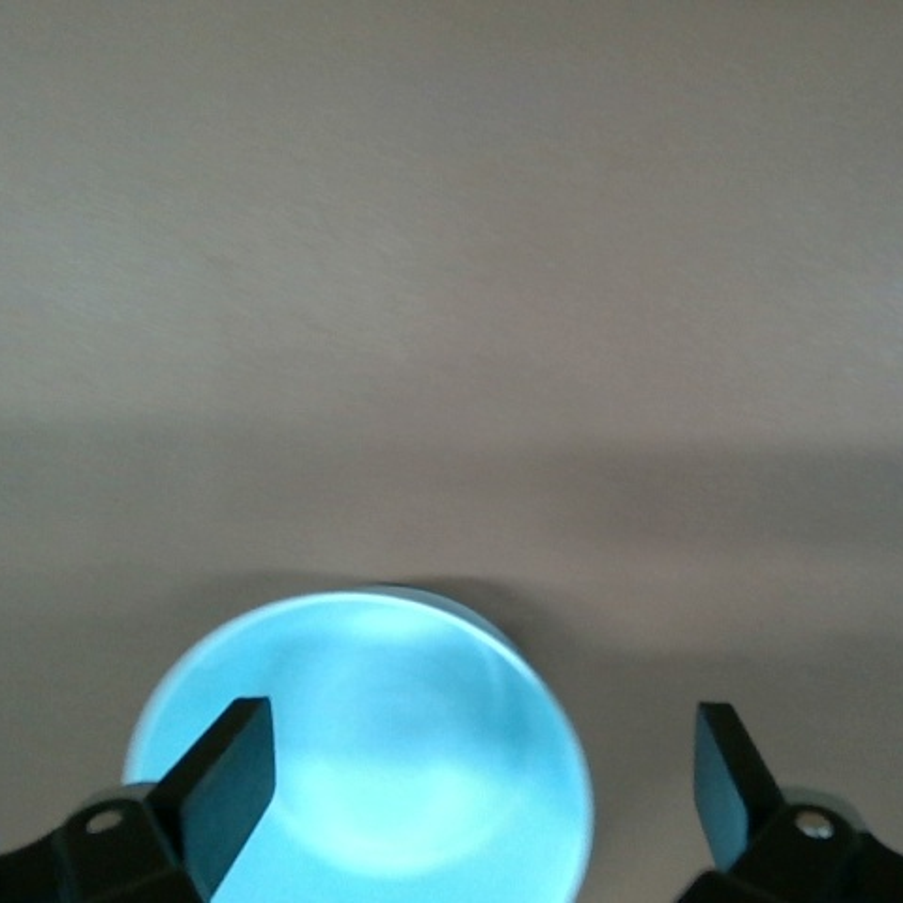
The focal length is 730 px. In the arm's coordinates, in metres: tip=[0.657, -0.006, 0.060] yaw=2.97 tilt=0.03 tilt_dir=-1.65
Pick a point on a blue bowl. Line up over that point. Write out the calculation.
Blue bowl: at (431, 772)
Spot straight below the gripper: (503, 630)
Offset right in the image ~ -0.023 m
Offset up in the image ~ -0.046 m
Image right, in the arm's axes = (cos(yaw), sin(yaw)) = (cos(2.97), sin(2.97)) = (-0.985, 0.171)
Image up, in the arm's axes = (-sin(yaw), cos(yaw)) = (-0.171, -0.985)
Move = offset right * image right + offset up * image up = -0.023 * (-0.985, 0.171) + (-0.046) * (-0.171, -0.985) = (0.031, 0.041) m
New position = tip + move = (0.657, -0.006) + (0.031, 0.041) = (0.688, 0.035) m
Length of the move = sqrt(0.031**2 + 0.041**2) = 0.051 m
Lined up already (within 0.02 m)? 0.051 >= 0.02, so no
